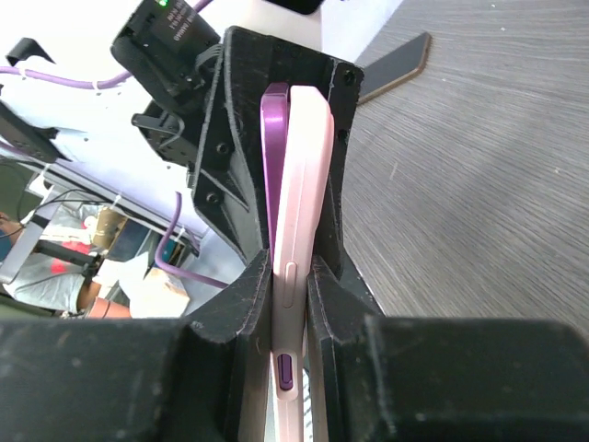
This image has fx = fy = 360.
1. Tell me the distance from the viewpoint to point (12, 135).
Roughly 40.9 centimeters
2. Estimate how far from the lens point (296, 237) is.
Roughly 10.5 centimeters
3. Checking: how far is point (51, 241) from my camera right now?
Roughly 118.7 centimeters
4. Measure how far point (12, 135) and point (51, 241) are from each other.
Roughly 93.3 centimeters
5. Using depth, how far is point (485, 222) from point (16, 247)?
Roughly 76.3 centimeters
